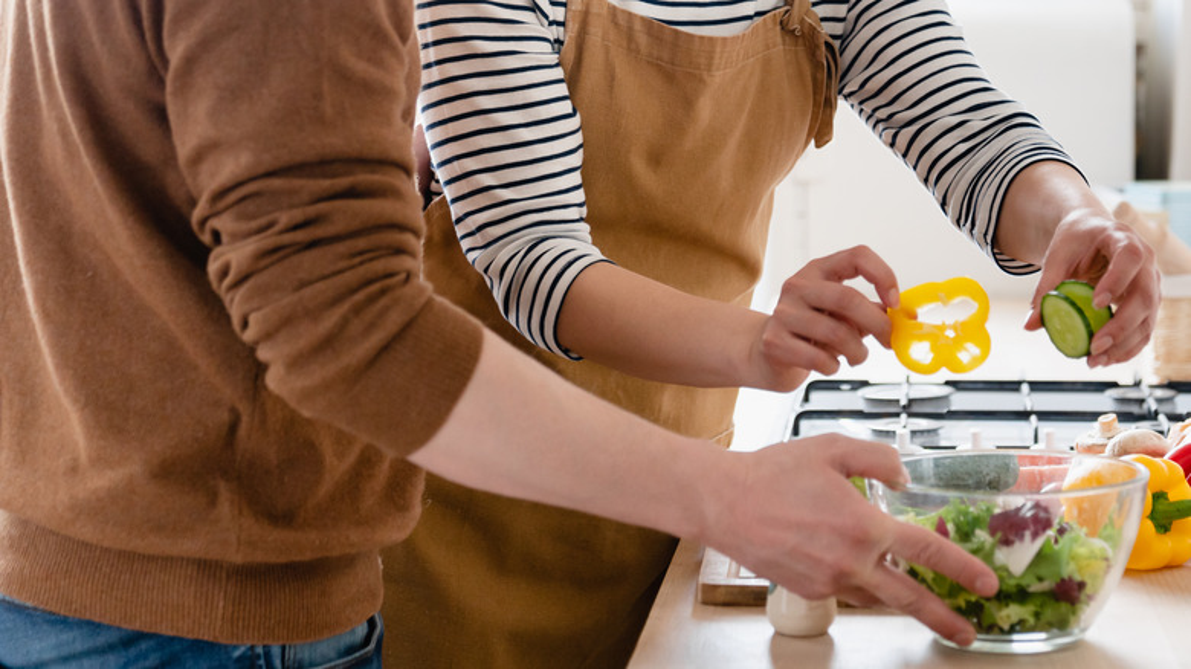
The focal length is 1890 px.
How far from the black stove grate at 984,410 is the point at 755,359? ~64 cm.
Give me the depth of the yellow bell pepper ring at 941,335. ~150 cm.
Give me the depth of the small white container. ~139 cm.
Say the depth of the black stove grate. ~211 cm.
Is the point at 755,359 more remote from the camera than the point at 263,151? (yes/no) Yes.
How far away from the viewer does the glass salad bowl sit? ~132 cm.
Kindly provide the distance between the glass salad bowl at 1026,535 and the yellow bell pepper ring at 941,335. ~23 cm.
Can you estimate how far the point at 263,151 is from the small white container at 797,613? ~54 cm.
